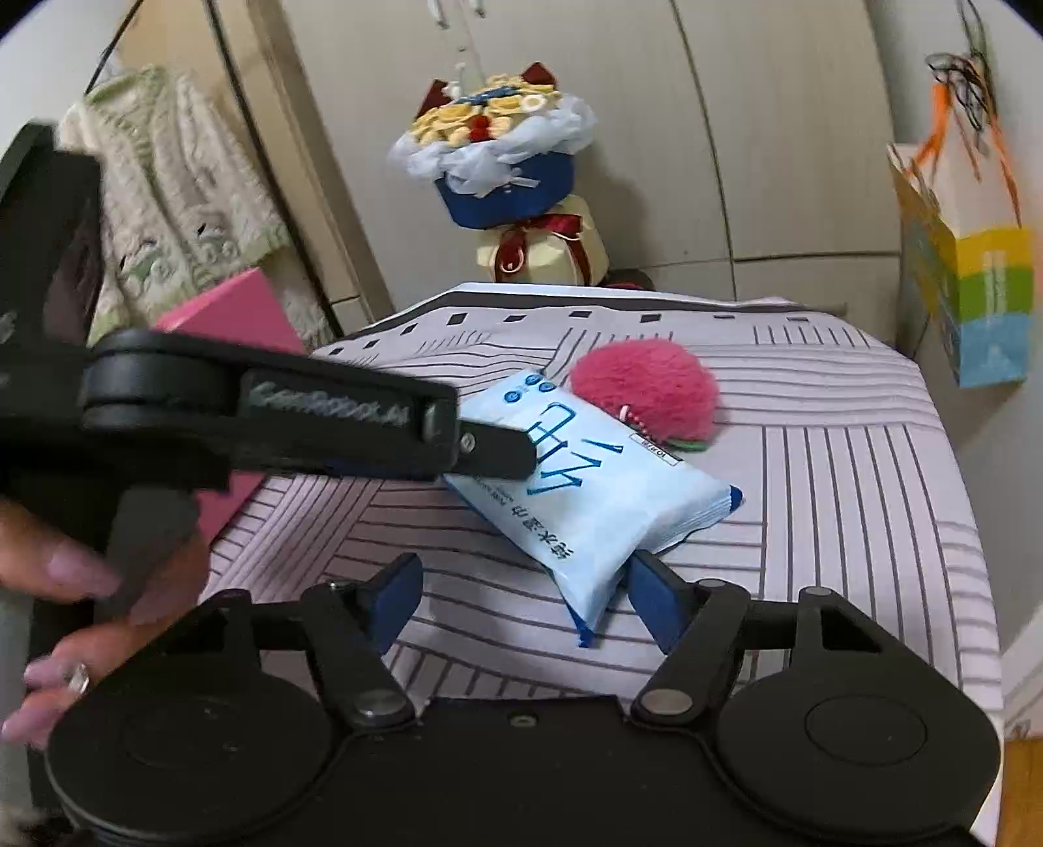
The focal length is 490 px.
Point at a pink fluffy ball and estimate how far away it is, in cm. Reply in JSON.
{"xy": [668, 392], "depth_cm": 18.9}
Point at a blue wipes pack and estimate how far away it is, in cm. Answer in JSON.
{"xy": [603, 495], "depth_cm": 16.3}
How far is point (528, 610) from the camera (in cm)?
15.9
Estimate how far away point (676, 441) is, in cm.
20.0
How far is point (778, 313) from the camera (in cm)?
30.5
